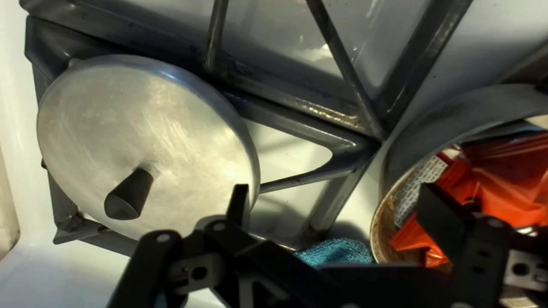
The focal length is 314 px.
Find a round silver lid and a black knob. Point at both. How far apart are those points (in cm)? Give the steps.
Round silver lid: pixel (171, 128), depth ≈ 19.5 cm
Black knob: pixel (128, 194), depth ≈ 19.1 cm
Gap in the image plane ≈ 4.8 cm
Depth gap = 19.5 − 19.1 = 0.4 cm
Straight-line distance = √(gap in the image plane² + depth gap²) = √(4.8² + 0.4²) = 4.8 cm
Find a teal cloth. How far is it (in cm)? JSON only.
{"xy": [338, 251], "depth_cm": 26.1}
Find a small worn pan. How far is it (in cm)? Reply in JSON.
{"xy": [383, 227], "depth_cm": 20.0}
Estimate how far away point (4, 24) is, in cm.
21.8
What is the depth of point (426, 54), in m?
0.193
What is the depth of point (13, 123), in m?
0.265
